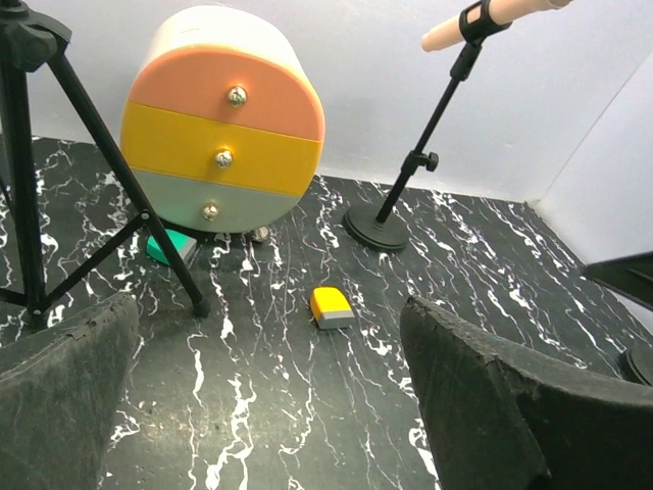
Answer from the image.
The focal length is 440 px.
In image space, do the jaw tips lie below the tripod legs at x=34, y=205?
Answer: Yes.
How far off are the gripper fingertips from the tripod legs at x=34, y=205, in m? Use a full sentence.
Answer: Measured at the fingertips, my distance to the tripod legs at x=34, y=205 is 0.289 meters.
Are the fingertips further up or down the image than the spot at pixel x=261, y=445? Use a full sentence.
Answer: The fingertips are further up in the image.
